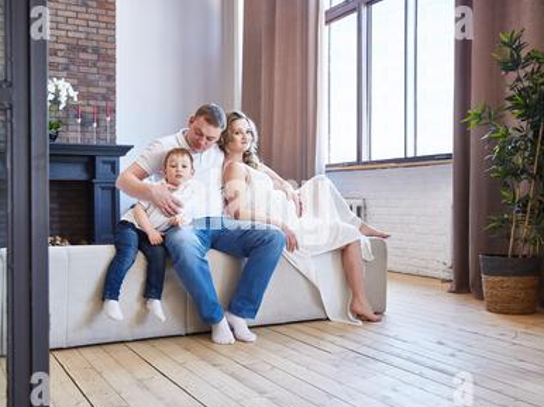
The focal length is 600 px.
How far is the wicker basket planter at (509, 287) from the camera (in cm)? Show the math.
Edge pixels: (481, 281), (539, 281)
Actual span ~ 27.4 cm
Apparent span = 539 - 481 = 58 px
Distance = focal length * actual span / apparent span = 600 * 27.4 / 58 = 283.4 cm
